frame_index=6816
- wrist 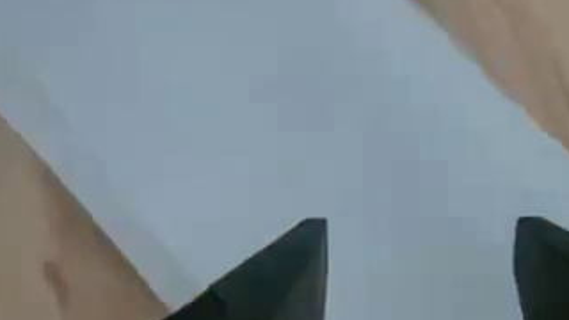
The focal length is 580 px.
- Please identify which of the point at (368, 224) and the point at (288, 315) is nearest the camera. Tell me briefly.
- The point at (288, 315) is nearer.
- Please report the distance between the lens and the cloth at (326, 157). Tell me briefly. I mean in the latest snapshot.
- Depth: 0.181 meters.
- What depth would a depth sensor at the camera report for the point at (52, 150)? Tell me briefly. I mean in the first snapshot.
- About 0.201 meters.
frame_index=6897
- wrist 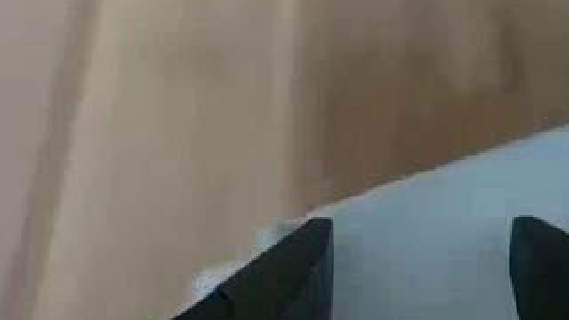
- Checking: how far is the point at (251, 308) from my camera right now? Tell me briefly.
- I'd say 0.070 meters.
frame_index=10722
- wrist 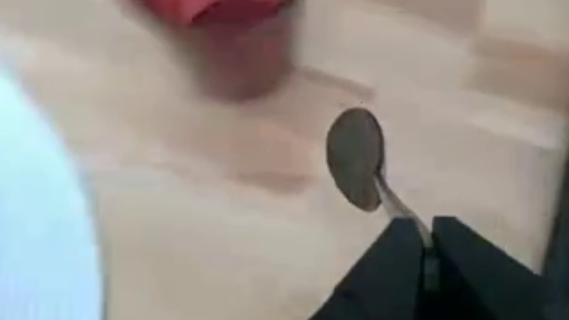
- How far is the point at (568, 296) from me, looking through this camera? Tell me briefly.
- 0.296 meters or so.
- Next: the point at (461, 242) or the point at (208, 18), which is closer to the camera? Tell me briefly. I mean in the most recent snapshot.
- Pretty sure it's the point at (461, 242).
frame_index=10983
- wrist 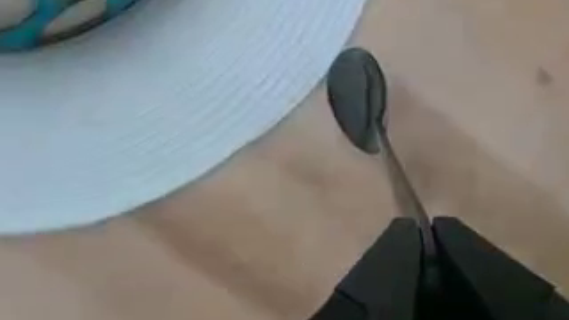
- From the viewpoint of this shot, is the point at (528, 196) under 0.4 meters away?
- yes
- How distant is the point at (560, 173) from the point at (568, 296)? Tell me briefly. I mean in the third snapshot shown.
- Just about 0.075 meters.
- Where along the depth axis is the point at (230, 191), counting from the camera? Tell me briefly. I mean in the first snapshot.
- Estimated at 0.185 meters.
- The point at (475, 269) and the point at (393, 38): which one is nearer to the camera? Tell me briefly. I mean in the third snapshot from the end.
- The point at (475, 269) is in front.
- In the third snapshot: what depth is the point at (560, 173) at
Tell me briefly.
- Looks like 0.329 meters.
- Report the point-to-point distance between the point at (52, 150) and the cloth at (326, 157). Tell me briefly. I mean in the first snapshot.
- 0.090 meters or so.
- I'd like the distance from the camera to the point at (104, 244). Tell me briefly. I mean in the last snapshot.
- Looks like 0.292 meters.
